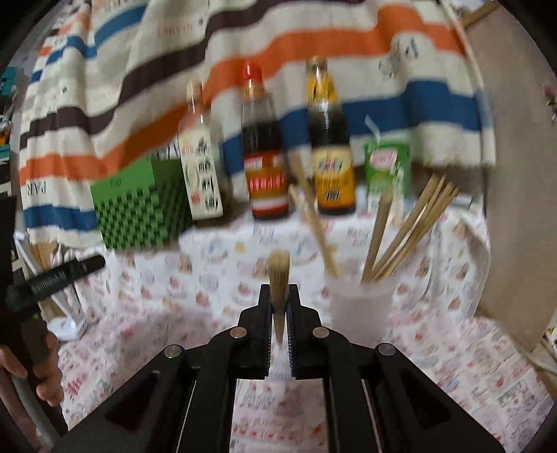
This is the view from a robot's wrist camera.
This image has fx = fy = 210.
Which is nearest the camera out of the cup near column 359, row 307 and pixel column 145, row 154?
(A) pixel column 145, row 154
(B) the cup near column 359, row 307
B
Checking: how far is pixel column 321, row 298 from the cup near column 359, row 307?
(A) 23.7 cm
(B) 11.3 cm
B
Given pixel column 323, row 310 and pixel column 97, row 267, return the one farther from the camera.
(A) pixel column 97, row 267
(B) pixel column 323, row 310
B
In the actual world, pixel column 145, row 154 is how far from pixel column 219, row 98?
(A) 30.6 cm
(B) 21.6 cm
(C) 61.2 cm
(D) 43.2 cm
B
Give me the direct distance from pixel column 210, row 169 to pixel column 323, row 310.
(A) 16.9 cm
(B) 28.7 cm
B
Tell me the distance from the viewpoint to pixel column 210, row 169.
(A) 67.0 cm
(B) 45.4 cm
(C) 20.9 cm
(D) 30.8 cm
D
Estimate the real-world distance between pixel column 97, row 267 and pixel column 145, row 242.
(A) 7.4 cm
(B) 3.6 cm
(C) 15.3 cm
C
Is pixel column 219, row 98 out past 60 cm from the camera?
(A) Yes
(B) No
B
